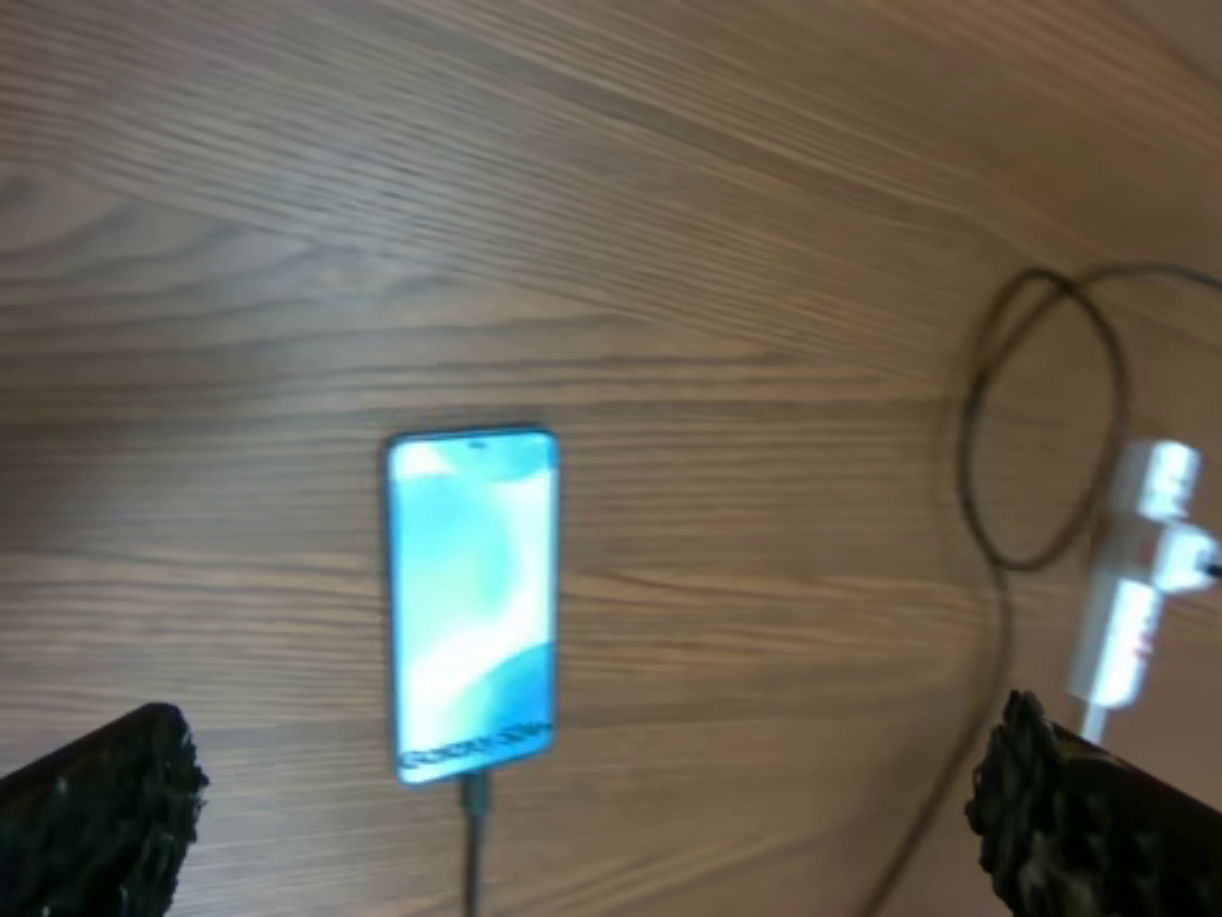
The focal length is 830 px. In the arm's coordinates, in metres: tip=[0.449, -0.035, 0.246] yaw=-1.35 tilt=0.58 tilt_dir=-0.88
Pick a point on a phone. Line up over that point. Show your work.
Phone: pixel (474, 480)
Where the gripper would land: (254, 425)
Gap right in the picture ≈ 0.084 m
Gap up in the picture ≈ -0.028 m
Picture right, in the arm's axes = (cos(yaw), sin(yaw)) = (cos(-1.35), sin(-1.35)) = (0.219, -0.976)
Picture up, in the arm's axes = (-sin(yaw), cos(yaw)) = (0.976, 0.219)
Move = gap right × picture right + gap up × picture up = 0.084 × (0.219, -0.976) + (-0.028) × (0.976, 0.219) = (-0.009, -0.088) m
Goal = tip + move = (0.449, -0.035) + (-0.009, -0.088) = (0.440, -0.123) m
Length of the move = √((-0.009)² + (-0.088)²) = 0.088 m
Lined up already (within 0.02 m)? 0.088 ≥ 0.02, so no
